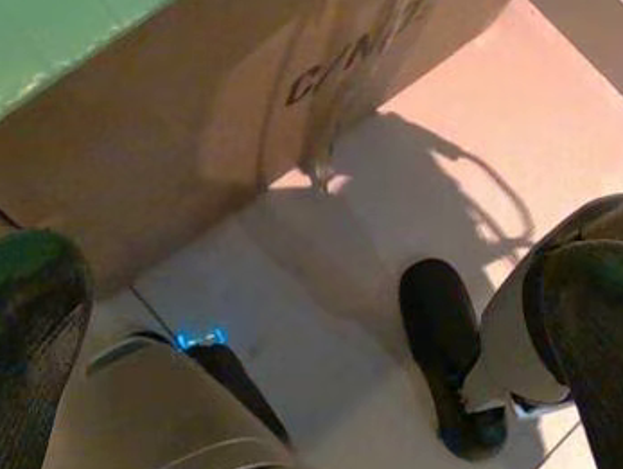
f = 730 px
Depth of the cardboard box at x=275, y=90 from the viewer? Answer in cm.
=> about 42.1 cm
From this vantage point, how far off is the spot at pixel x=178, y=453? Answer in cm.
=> about 18.5 cm
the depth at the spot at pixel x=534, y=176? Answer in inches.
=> about 29.5 in
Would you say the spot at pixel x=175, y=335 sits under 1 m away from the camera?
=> yes
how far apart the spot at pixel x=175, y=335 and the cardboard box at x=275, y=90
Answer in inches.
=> about 13.1 in
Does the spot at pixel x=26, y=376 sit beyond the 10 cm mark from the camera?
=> no
